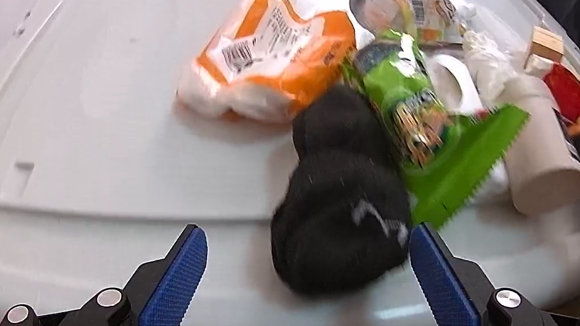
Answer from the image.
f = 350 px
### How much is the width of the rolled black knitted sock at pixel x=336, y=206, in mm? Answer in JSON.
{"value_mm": 48}

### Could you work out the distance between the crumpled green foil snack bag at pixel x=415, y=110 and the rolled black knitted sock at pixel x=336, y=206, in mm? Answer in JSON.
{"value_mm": 60}

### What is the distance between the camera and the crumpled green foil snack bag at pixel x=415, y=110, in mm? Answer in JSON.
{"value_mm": 149}

